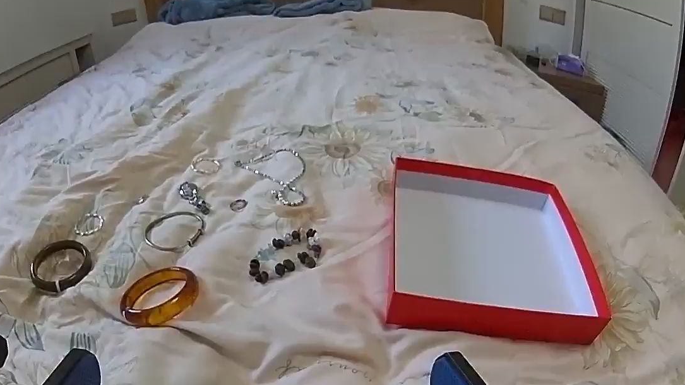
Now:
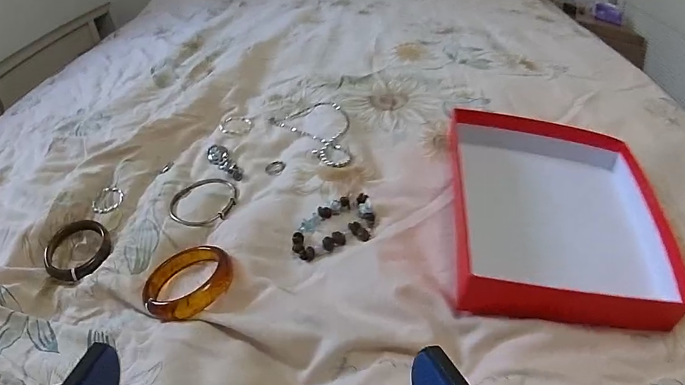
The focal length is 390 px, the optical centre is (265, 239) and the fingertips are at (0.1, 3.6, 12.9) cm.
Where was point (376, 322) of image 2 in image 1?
[317, 332]
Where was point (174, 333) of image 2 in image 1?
[147, 336]
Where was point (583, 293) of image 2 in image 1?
[503, 308]
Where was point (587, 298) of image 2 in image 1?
[507, 313]
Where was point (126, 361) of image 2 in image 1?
[105, 359]
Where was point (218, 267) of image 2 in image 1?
[185, 285]
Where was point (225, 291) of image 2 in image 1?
[191, 303]
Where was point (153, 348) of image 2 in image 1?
[128, 347]
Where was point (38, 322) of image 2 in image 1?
[24, 324]
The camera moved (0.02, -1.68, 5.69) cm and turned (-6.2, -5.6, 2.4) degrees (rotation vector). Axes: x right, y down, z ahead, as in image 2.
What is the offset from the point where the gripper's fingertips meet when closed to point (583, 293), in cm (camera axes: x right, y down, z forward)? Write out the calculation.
In image 1: (503, 308)
Lens distortion: too large to triangulate
Depth: about 18.1 cm
Right of the camera: about 19.7 cm
Down from the camera: about 3.3 cm
From the fingertips = (right, down, depth) - fingertips = (19.7, 3.3, 18.1) - (0.1, 3.6, 12.9) = (19.6, -0.3, 5.2) cm
Between the fingers? no
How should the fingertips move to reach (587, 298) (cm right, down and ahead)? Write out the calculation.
In image 1: (507, 313)
Lens distortion: too large to triangulate
Depth: about 18.2 cm
Right of the camera: about 20.4 cm
Down from the camera: about 3.7 cm
From the fingertips = (right, down, depth) - fingertips = (20.4, 3.7, 18.2) - (0.1, 3.6, 12.9) = (20.3, 0.1, 5.3) cm
Between the fingers? no
